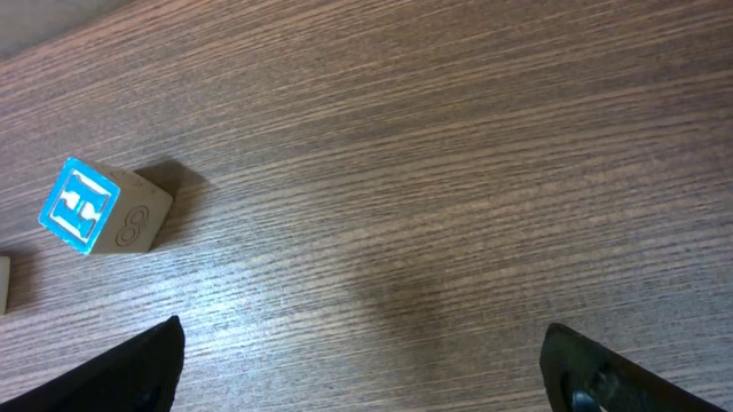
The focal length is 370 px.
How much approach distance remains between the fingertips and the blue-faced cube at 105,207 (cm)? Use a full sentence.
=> The approach-axis offset between the TCP and the blue-faced cube at 105,207 is 5.6 cm.
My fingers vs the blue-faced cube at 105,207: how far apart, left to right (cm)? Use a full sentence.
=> The horizontal offset in the image from the tool tip to the blue-faced cube at 105,207 is 9.9 cm to the left.
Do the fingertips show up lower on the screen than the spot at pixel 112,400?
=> No.
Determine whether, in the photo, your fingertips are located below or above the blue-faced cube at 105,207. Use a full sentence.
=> In the photo, the fingertips are below the blue-faced cube at 105,207.
